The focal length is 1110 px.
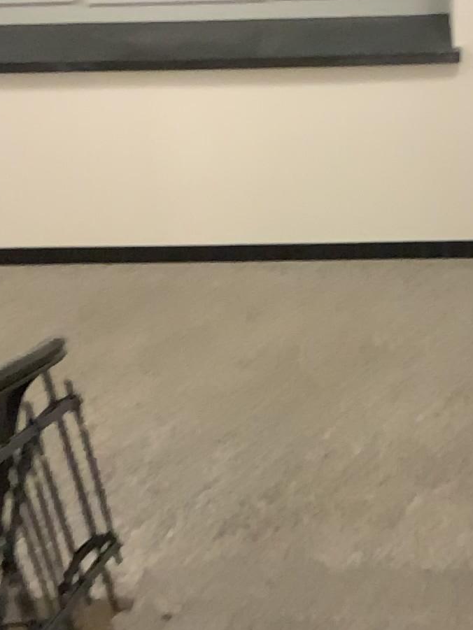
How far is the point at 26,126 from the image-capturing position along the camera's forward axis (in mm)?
4832

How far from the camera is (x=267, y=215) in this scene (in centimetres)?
493

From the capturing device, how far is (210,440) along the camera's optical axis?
161 inches

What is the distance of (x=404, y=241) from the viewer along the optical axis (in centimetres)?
489

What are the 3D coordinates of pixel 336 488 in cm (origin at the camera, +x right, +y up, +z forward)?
(34, -59, 378)

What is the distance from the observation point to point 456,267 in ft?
15.6

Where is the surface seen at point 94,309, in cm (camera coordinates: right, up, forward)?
(-60, 2, 480)

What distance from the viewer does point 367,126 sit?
462cm

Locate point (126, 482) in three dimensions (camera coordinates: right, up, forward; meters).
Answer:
(-0.38, -0.59, 3.93)

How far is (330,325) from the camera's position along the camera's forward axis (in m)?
4.56

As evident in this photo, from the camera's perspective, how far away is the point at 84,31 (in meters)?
4.70

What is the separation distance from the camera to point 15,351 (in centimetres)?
462
